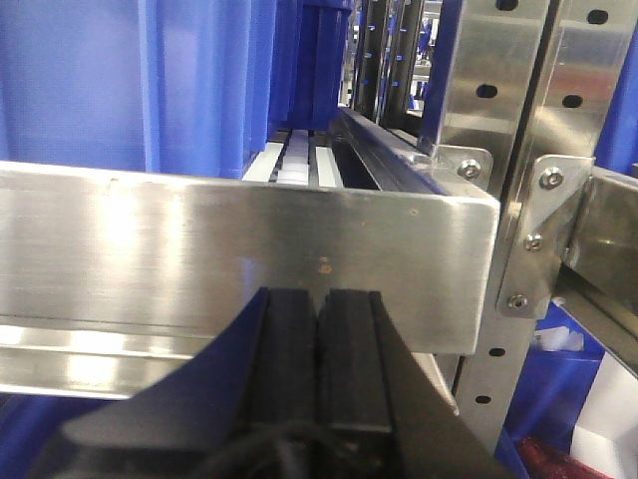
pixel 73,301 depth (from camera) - 219 millimetres
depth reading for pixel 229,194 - 193 millimetres
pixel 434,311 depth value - 226 millimetres
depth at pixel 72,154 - 233 millimetres
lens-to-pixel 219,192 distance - 196 millimetres
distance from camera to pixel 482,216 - 200 millimetres
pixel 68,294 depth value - 217 millimetres
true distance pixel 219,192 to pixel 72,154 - 86 millimetres
